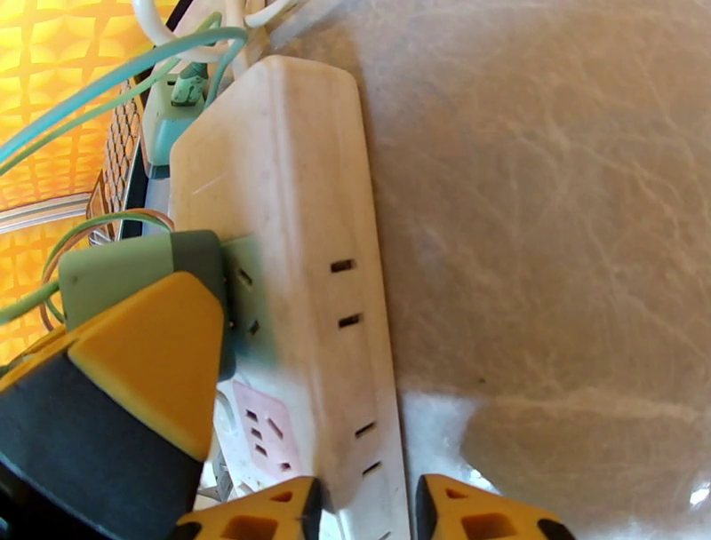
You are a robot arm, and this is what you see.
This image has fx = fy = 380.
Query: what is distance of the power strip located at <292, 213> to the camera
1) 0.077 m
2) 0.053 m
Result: 1
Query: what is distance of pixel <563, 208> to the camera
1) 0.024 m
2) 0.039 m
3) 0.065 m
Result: 3
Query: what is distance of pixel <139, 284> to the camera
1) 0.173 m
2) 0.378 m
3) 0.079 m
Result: 3
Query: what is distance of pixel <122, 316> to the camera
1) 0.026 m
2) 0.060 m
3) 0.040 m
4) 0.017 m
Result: 2
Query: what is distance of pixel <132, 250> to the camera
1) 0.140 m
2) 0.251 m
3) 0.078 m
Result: 3
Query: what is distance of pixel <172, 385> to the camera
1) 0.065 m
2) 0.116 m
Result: 1
